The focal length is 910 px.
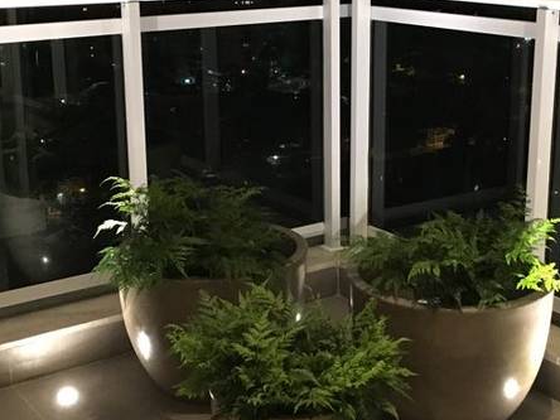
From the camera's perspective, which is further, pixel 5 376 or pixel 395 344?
pixel 5 376

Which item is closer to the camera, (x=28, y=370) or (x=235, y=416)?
(x=235, y=416)

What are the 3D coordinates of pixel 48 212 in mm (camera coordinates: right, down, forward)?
(-931, 7, 3710)

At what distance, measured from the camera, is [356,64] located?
147 inches

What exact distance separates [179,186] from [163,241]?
357 mm

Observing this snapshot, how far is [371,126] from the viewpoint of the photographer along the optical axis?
3.86 metres

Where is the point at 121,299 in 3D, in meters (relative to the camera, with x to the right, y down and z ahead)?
(-0.49, 0.27, 2.84)

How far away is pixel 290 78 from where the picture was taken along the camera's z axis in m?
3.91

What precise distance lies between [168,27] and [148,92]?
25 centimetres

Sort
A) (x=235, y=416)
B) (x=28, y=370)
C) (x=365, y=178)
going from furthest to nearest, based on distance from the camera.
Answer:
(x=365, y=178), (x=28, y=370), (x=235, y=416)

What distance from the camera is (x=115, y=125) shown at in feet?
11.4

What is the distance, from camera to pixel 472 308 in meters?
2.49

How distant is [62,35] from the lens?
314cm

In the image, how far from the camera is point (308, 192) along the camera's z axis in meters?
3.98

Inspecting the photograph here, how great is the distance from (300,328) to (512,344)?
2.00 feet

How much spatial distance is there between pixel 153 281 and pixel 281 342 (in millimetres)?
591

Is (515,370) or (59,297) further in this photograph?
(59,297)

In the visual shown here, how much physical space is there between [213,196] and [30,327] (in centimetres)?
76

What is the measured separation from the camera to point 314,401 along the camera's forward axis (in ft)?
6.92

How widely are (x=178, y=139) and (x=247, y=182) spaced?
0.32m

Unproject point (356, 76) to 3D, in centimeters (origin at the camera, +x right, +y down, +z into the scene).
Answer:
(32, -56, 376)

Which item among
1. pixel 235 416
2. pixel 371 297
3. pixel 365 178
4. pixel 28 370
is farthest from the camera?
pixel 365 178

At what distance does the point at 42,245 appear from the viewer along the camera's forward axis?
11.7 feet
